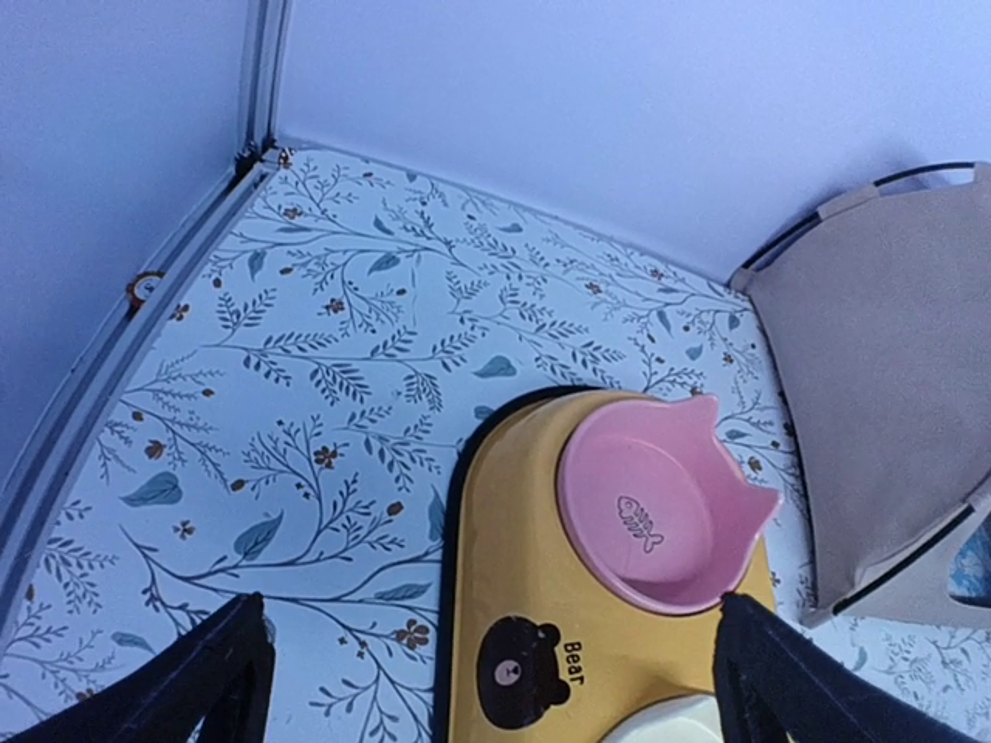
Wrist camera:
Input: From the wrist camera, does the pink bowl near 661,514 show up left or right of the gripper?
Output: My answer: right.
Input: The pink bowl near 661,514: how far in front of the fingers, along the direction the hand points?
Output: Approx. 16.6 centimeters.
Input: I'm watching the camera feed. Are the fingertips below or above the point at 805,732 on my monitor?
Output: The fingertips appear above the point at 805,732 in the picture.
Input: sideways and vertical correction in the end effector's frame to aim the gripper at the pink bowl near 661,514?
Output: It's 10.1 centimeters right and 12.1 centimeters down.
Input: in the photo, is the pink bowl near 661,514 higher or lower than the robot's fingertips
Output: The pink bowl near 661,514 is higher in the photo.
